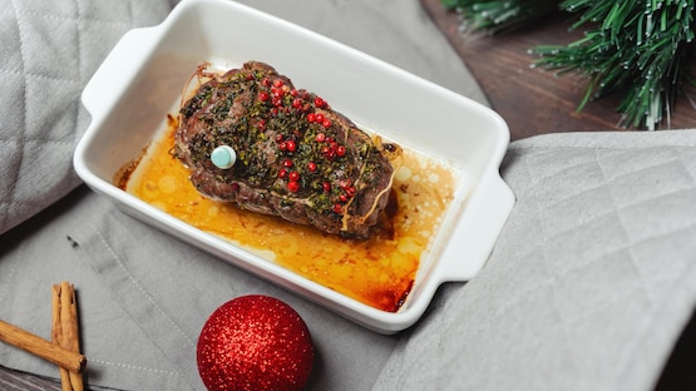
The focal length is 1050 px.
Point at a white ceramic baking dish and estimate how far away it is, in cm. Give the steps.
Position in the image: (322, 73)
Edges: (100, 69), (511, 204)
Apparent size = √((511 - 100)² + (204 - 69)²) = 433 px
Actual size ≈ 24.8 cm
Depth = focal length · actual size / apparent size = 1050 · 24.8 / 433 = 60.1 cm
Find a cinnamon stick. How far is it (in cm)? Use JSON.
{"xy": [21, 338], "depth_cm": 57.7}
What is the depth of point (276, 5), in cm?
67.9
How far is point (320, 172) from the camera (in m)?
0.56
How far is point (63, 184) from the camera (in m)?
0.61
